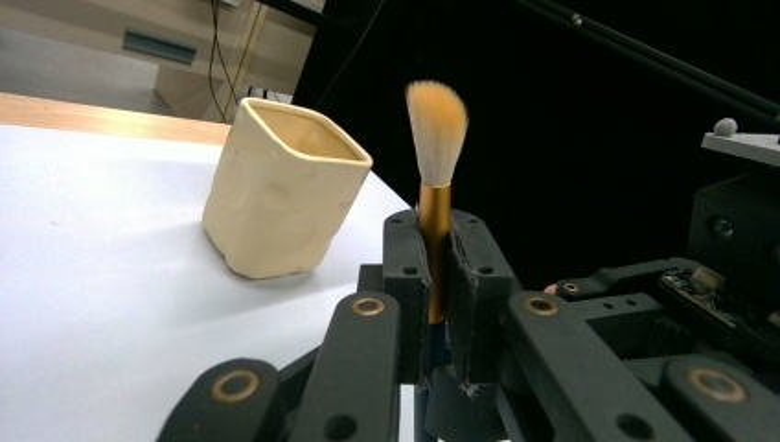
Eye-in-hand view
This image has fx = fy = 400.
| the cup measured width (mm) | 96 |
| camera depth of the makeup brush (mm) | 95 |
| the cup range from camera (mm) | 241 |
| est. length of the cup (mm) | 137 |
